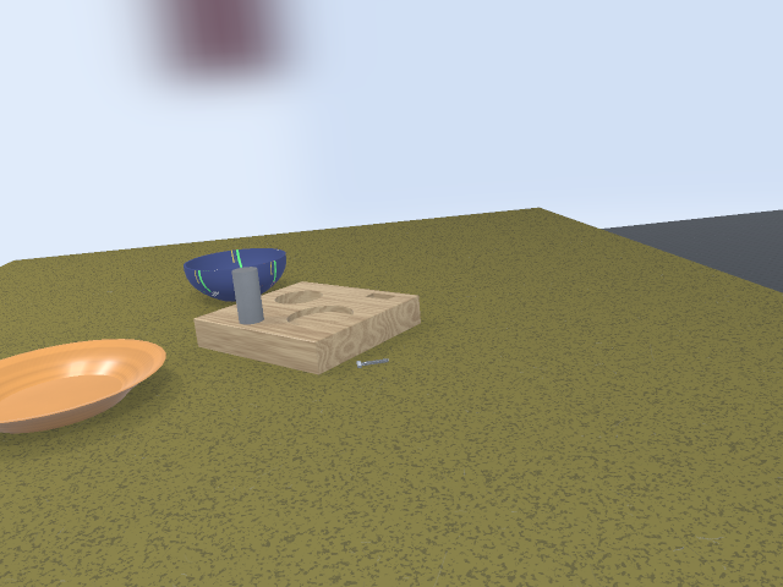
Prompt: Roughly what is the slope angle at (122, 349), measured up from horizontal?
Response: 30°.

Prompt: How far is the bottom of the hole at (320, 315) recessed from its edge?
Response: 0.5 cm.

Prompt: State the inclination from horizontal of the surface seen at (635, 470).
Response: 0°.

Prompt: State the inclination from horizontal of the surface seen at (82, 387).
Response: 0°.

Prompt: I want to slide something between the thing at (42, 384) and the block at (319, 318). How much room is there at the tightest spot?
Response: 4.8 cm.

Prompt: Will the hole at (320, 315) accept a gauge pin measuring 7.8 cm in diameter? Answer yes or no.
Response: No.

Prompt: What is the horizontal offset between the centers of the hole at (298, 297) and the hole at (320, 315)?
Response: 6.8 cm.

